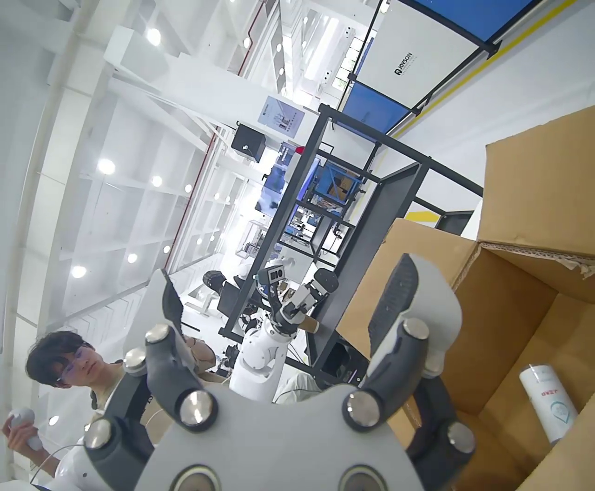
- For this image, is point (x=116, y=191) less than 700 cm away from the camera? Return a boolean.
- True
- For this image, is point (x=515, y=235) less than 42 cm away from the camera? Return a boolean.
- True
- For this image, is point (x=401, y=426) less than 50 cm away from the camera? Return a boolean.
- True
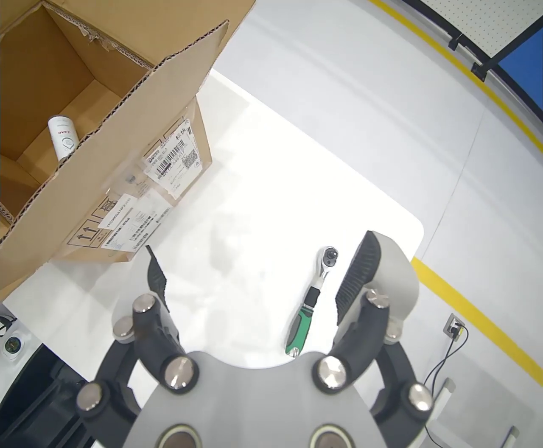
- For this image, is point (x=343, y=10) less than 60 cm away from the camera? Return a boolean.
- False
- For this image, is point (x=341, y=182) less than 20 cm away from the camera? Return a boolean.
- False
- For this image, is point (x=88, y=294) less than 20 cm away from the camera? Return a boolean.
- False
